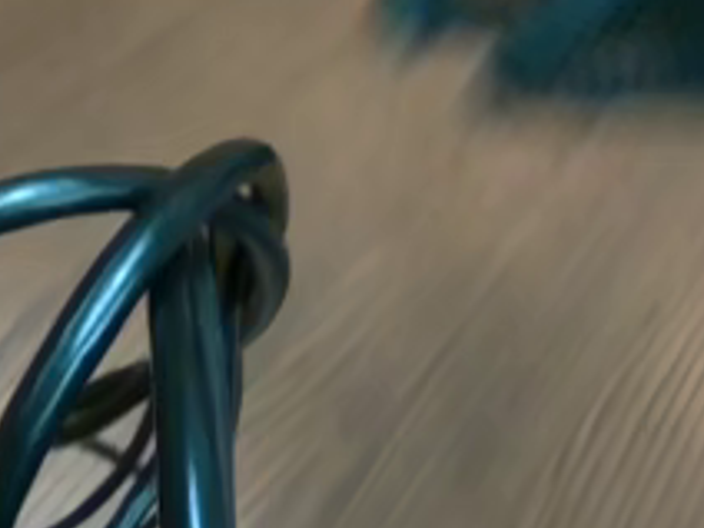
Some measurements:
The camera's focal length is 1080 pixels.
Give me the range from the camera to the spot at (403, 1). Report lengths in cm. 30.7 centimeters
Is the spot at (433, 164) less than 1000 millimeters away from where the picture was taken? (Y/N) Y
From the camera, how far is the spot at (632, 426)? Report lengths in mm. 678 millimeters
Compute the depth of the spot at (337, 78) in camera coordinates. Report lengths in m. 0.763 meters
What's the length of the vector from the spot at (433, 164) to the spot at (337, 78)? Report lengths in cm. 9.0 centimeters
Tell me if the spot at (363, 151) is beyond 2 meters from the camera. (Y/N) N
